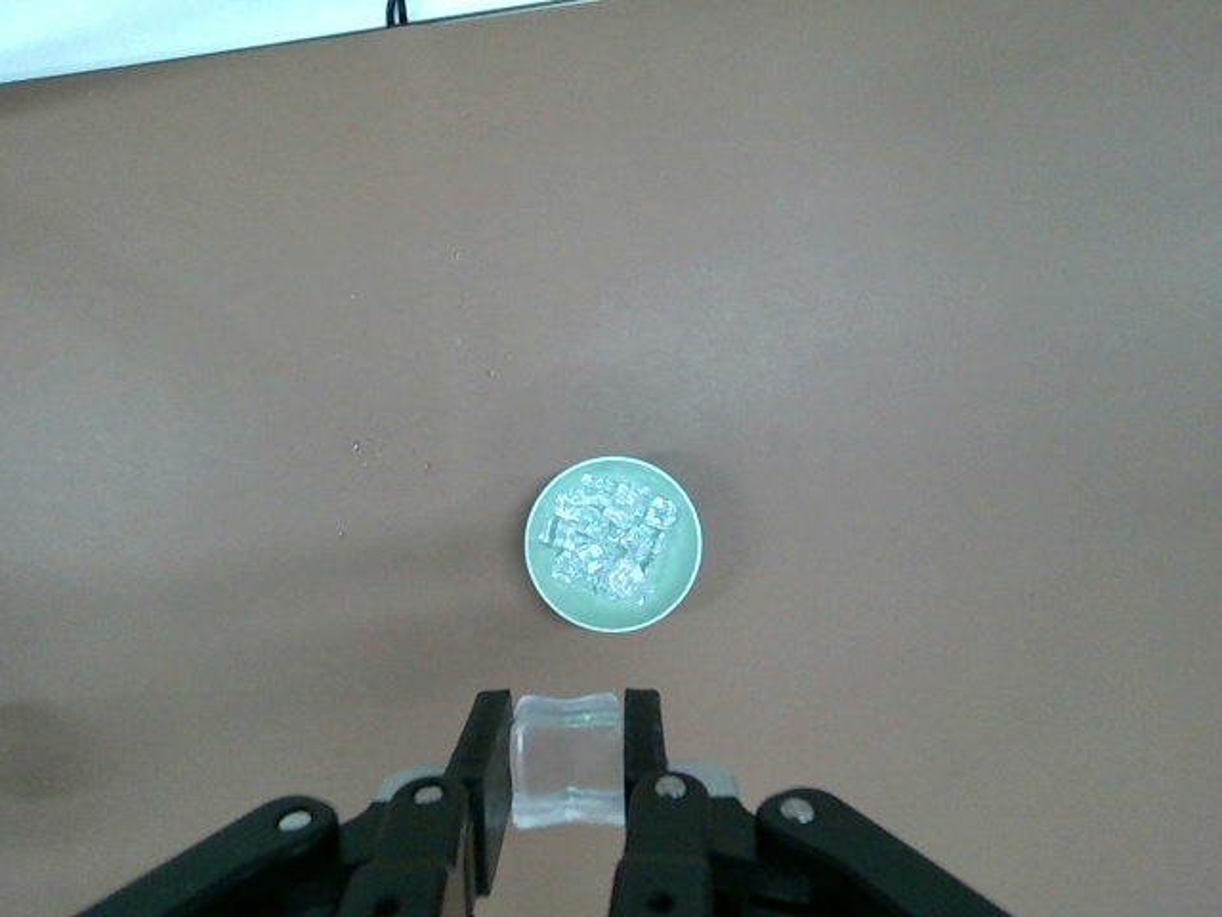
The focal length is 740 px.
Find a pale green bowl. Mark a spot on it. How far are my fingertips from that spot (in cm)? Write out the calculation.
Where the fingertips would meet: pixel (566, 730), depth ≈ 16.4 cm
Pale green bowl: pixel (673, 574), depth ≈ 58.4 cm
Forward = object depth - fingertip depth = 58.4 - 16.4 = 42.0 cm
Right of the fingertips ≈ 5.6 cm
Down from the fingertips ≈ 2.9 cm
Straight-line distance = √(forward² + right² + down²) = √(42.0² + 5.6² + 2.9²) = 42.5 cm
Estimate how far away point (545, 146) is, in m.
0.599
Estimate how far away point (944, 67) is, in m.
0.596
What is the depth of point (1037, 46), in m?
0.595
